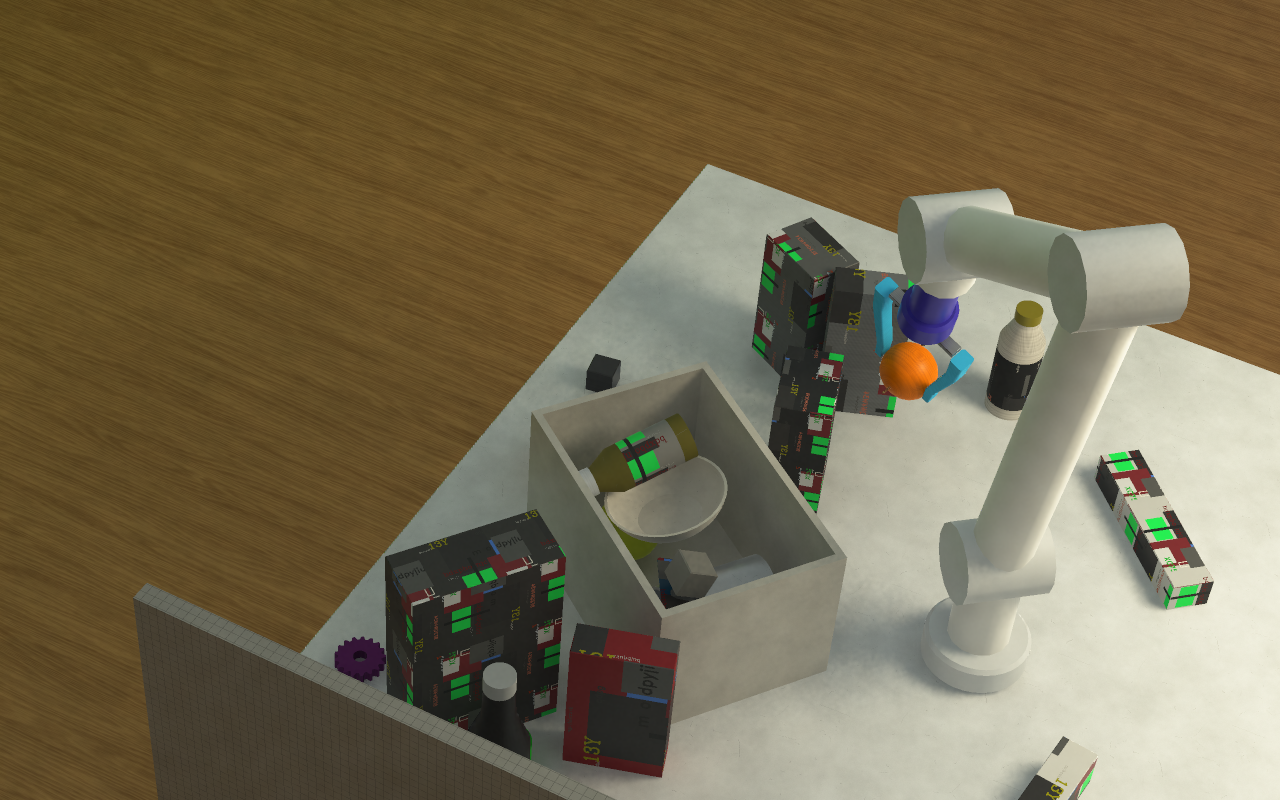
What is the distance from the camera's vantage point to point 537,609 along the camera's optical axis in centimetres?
222.6

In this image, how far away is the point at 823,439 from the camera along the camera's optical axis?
8.106 feet

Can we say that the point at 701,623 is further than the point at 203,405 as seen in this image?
No

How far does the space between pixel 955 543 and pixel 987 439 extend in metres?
0.38

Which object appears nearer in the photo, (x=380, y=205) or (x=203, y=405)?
(x=203, y=405)

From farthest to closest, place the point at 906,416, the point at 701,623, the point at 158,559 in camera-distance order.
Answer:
the point at 158,559 > the point at 906,416 > the point at 701,623

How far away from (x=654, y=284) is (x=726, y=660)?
0.64 m

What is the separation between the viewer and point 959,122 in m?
4.35

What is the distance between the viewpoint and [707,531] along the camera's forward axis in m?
2.54

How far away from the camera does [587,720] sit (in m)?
2.26

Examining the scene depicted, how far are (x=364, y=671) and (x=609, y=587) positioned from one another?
25.9 cm

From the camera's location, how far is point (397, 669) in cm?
225.0

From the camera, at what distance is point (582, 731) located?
2272mm

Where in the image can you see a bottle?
(641, 457)

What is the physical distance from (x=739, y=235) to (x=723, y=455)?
0.49 metres

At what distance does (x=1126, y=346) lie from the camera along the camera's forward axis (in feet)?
6.63

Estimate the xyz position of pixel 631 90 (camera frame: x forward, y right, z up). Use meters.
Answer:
(4.352, -0.016, 0.567)

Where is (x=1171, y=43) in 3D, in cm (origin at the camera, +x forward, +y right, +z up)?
(457.4, 102.3, 68.6)
